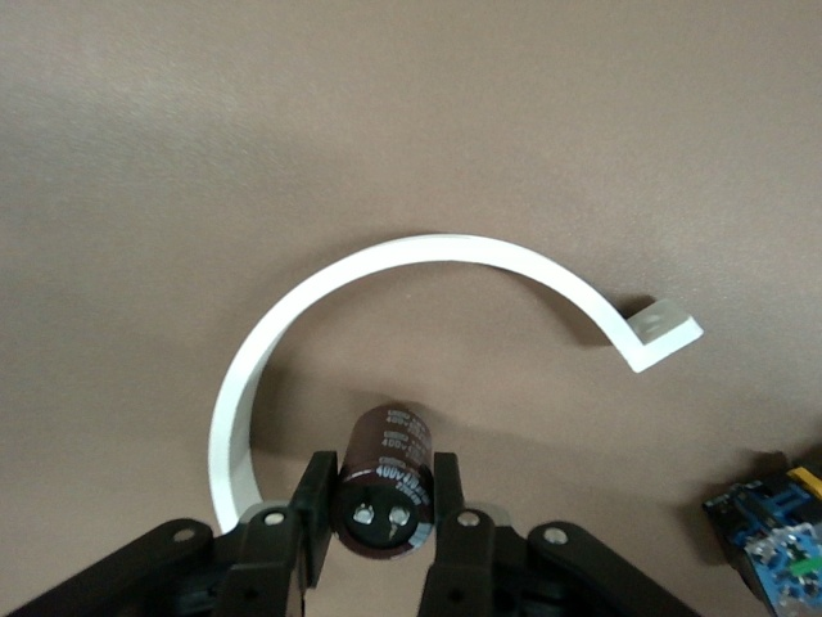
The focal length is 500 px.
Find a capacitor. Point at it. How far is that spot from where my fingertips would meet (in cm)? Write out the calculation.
Where the fingertips would meet: at (383, 502), depth ≈ 16.4 cm
Capacitor: at (383, 494), depth ≈ 13.7 cm
Forward = object depth − fingertip depth = 13.7 − 16.4 = -2.7 cm
Right of the fingertips ≈ 0.2 cm
Down from the fingertips ≈ -1.2 cm
Distance = √(forward² + right² + down²) = √((-2.7)² + 0.2² + (-1.2)²) = 3.0 cm
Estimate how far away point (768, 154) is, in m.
0.172
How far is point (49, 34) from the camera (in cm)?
16.3
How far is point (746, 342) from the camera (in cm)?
18.5
